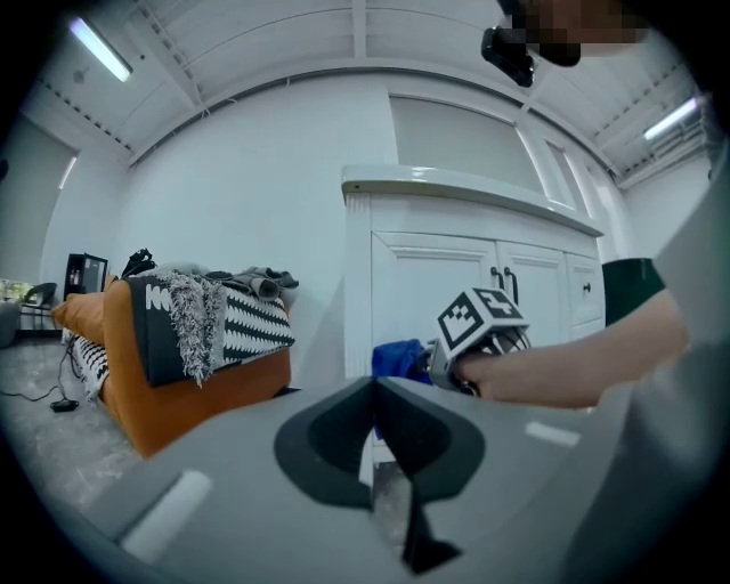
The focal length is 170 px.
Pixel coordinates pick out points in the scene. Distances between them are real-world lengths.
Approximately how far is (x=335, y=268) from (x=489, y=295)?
69.2 cm

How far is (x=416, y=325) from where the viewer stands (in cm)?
31.7

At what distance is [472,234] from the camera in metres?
0.333

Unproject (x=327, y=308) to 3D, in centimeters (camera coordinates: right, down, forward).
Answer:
(-19.0, 7.6, 77.1)

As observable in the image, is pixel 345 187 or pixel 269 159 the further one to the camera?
pixel 269 159

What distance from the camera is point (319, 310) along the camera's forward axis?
0.770 m

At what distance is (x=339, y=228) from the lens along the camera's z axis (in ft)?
2.669

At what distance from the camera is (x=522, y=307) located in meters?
0.326

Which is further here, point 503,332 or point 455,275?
point 455,275

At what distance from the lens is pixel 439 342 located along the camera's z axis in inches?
7.59

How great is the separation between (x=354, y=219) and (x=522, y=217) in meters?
0.438

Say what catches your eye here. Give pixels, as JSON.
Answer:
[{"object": "dark green short sleeve", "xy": [630, 295]}]

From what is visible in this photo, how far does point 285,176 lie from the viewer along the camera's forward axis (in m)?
0.858

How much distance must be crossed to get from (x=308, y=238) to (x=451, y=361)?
822 mm

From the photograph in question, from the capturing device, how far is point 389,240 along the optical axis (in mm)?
324

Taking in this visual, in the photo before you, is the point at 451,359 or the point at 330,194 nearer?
the point at 451,359

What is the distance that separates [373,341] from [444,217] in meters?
0.294

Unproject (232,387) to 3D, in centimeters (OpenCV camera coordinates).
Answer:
(-39.3, 27.3, 37.7)
